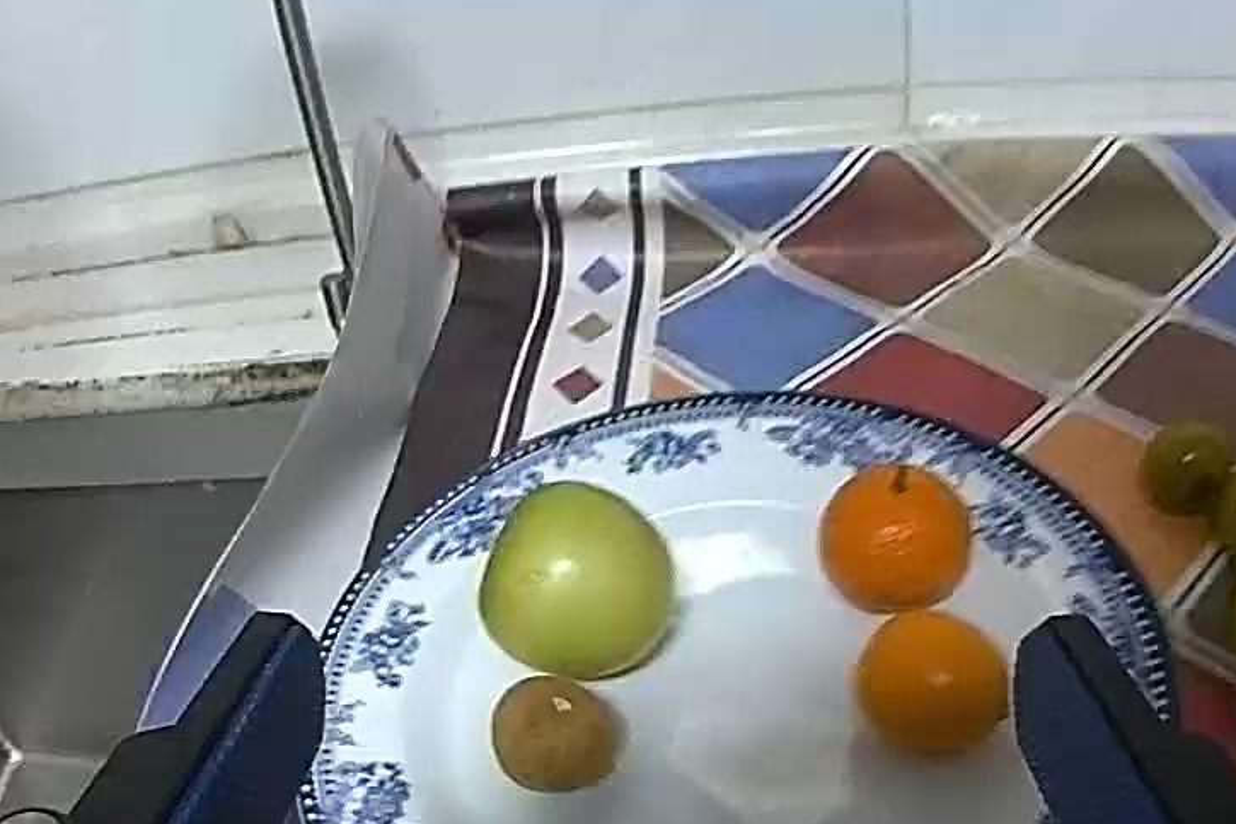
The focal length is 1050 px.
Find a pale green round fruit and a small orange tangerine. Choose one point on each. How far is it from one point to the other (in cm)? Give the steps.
Pale green round fruit: pixel (580, 572), depth ~ 24.3 cm
Small orange tangerine: pixel (894, 526), depth ~ 26.0 cm
Offset in the image plane ~ 7.8 cm
Depth offset = 26.0 - 24.3 = 1.7 cm
Total distance = sqrt(offset in the image plane**2 + depth offset**2) = sqrt(7.8**2 + 1.7**2) = 8.0 cm
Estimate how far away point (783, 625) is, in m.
0.273
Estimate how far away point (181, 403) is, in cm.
42.2
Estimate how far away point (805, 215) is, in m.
0.429
